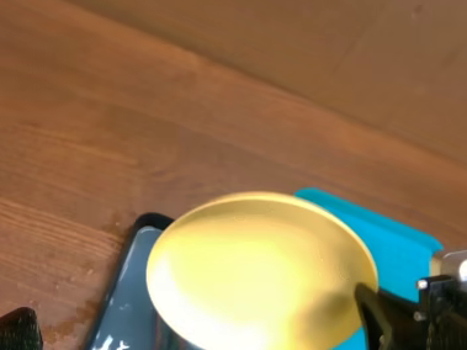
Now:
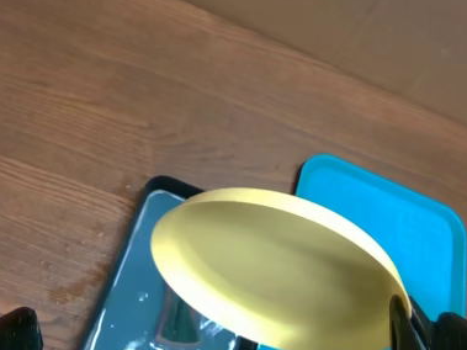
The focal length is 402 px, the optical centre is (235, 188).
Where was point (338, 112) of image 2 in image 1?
[322, 147]
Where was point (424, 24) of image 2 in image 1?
[399, 63]
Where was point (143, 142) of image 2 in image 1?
[132, 179]
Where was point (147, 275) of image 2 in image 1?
[136, 310]
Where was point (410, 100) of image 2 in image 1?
[391, 134]
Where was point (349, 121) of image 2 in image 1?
[333, 155]
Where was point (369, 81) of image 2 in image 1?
[350, 117]
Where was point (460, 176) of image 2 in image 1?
[442, 207]
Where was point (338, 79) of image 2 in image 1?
[321, 115]
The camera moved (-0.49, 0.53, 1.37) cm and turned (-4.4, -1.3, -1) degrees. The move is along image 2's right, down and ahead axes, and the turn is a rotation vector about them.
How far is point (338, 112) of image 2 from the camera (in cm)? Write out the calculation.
Same point in image 1: (322, 147)
Lens distortion: small
Corrected for the turn = (322, 147) rotated by (4.4, 1.3, 1) degrees = (334, 117)
Shift in y = 117 - 112 = 5 px, too small to triangulate
Estimated depth: about 69.3 cm
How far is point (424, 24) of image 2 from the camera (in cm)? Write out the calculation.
Same point in image 1: (399, 63)
Lens distortion: small
Corrected for the turn = (399, 63) rotated by (4.4, 1.3, 1) degrees = (417, 30)
Shift in x = 417 - 424 = -7 px, too small to triangulate
Estimated depth: about 61.8 cm
